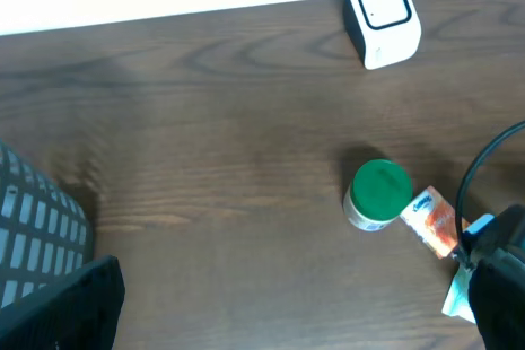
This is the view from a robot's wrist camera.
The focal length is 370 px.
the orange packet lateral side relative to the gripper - Right.
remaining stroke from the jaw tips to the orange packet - 30cm.
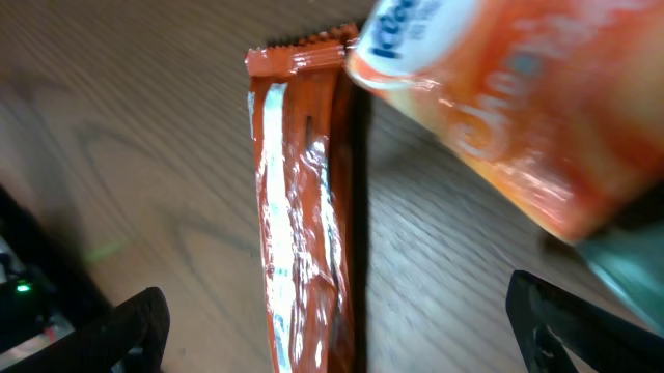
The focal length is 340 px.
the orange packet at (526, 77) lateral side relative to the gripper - Right.
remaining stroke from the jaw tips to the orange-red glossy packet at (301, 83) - 5cm.
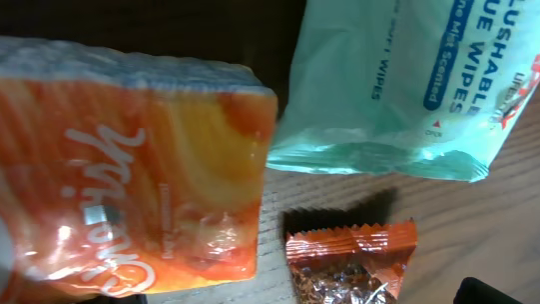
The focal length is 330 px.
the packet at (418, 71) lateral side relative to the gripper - Right.
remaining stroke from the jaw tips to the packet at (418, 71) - 1cm.
